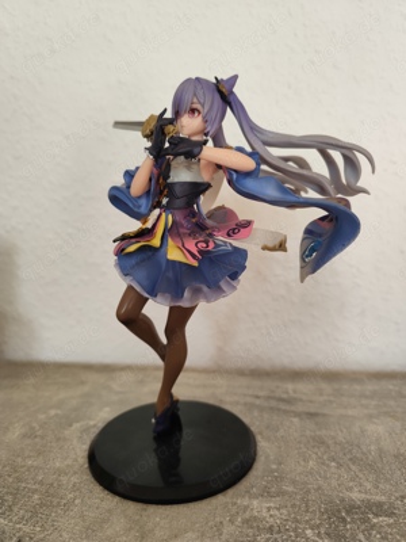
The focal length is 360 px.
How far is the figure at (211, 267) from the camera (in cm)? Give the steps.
Edge pixels: (176, 89), (174, 419)
Real span ~ 22.4 cm
Apparent span = sqrt((176 - 174)**2 + (419 - 89)**2) = 330 px
Distance = focal length * real span / apparent span = 360 * 22.4 / 330 = 24.4 cm
